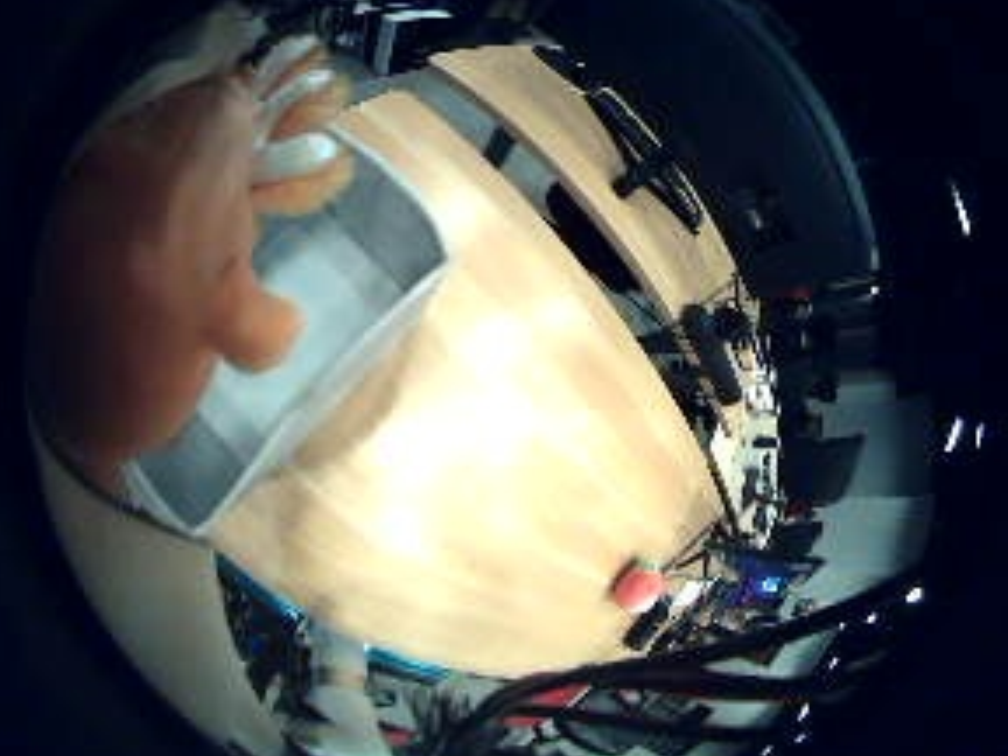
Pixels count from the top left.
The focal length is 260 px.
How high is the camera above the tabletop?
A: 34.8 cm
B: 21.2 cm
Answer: A
